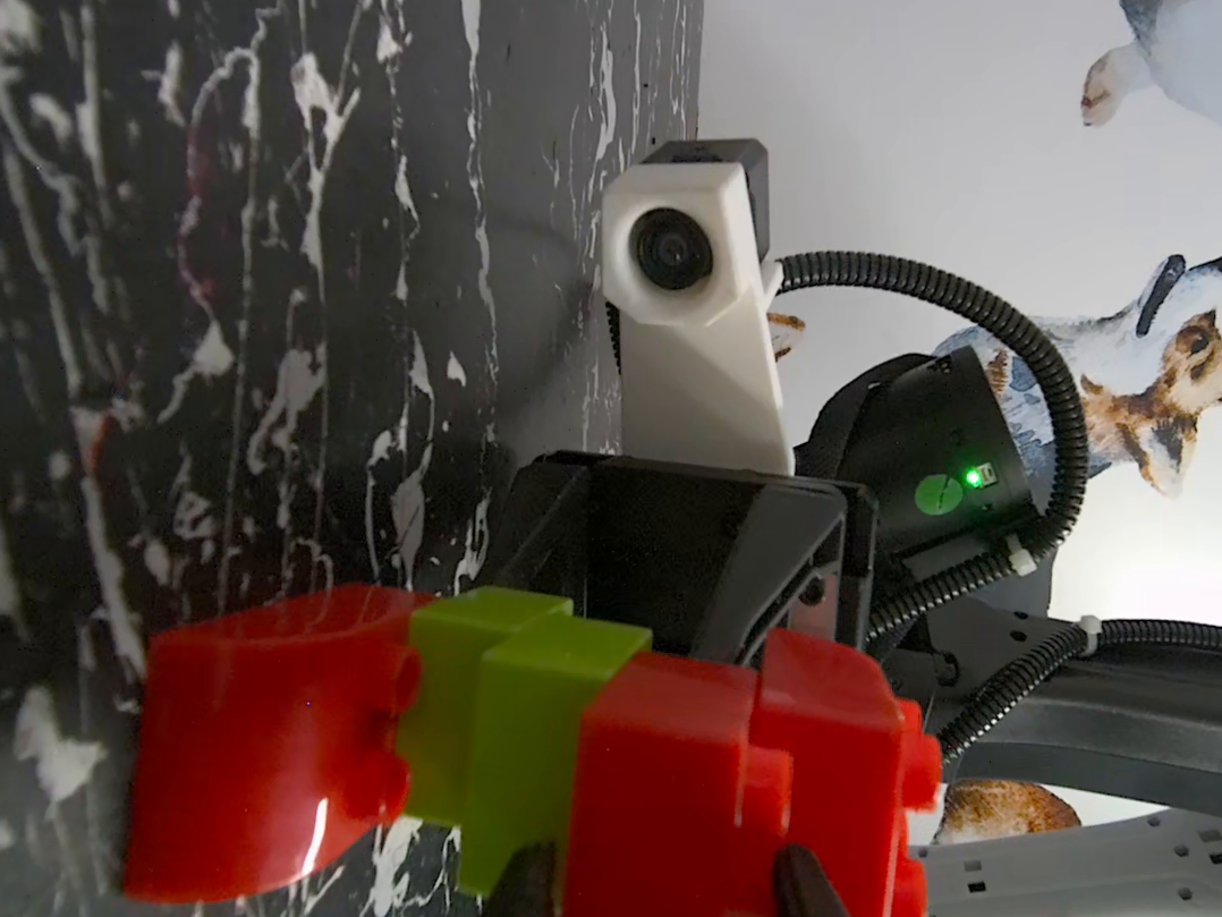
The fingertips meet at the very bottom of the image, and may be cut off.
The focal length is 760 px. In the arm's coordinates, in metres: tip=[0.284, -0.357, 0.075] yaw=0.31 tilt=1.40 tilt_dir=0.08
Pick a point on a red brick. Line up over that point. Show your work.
Red brick: pixel (661, 794)
Going straight down, the gripper lands at: (313, 819)
Offset right in the picture ≈ 0.002 m
Offset up in the picture ≈ 0.017 m
Picture right, in the arm's axes = (cos(yaw), sin(yaw)) = (cos(0.31), sin(0.31)) = (0.952, 0.305)
Picture up, in the arm's axes = (-sin(yaw), cos(yaw)) = (-0.305, 0.952)
Move = offset right × picture right + offset up × picture up = 0.002 × (0.952, 0.305) + 0.017 × (-0.305, 0.952) = (-0.003, 0.017) m
Goal = tip + move = (0.284, -0.357) + (-0.003, 0.017) = (0.281, -0.340) m
Distance to move = √((-0.003)² + 0.017²) = 0.017 m
Lined up before the move (within 0.02 m)? 0.017 < 0.02, so yes
